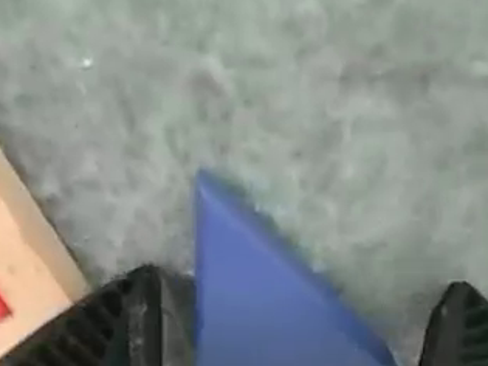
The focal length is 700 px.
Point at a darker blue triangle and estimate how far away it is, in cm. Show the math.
Location: (270, 343)
Edge pixels: (195, 341), (387, 344)
Apparent span = sqrt((387 - 195)^2 + (344 - 341)^2) = 192 px
Real span: about 3.5 cm
Depth = focal length * real span / apparent span = 700 * 3.5 / 192 = 12.8 cm
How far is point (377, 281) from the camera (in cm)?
12.7
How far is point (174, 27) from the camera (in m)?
0.108
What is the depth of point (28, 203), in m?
0.117
